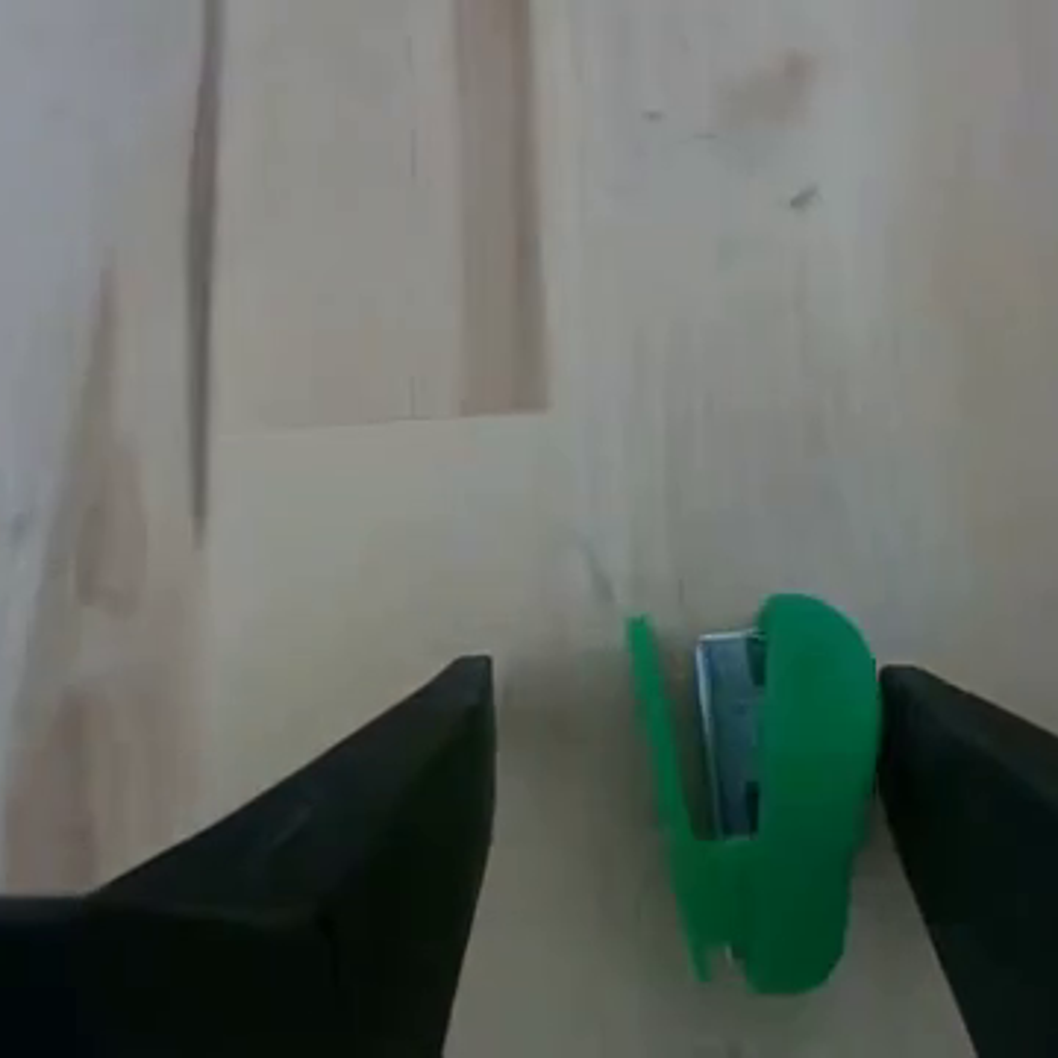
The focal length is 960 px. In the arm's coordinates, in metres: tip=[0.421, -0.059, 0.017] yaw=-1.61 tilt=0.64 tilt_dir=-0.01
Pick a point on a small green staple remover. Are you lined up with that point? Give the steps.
Small green staple remover: at (777, 783)
Going straight down, the gripper lands at: (690, 701)
Error right in the picture ≈ 0.007 m
Error up in the picture ≈ -0.010 m
Picture right, in the arm's axes = (cos(yaw), sin(yaw)) = (cos(-1.61), sin(-1.61)) = (-0.039, -0.999)
Picture up, in the arm's axes = (-sin(yaw), cos(yaw)) = (0.999, -0.039)
Move = error right · picture right + error up · picture up = 0.007 · (-0.039, -0.999) + (-0.010) · (0.999, -0.039) = (-0.010, -0.007) m
Goal = tip + move = (0.421, -0.059) + (-0.010, -0.007) = (0.411, -0.066) m
Length of the move = √((-0.010)² + (-0.007)²) = 0.012 m
Lined up (within 0.02 m)? 0.012 < 0.02, so yes
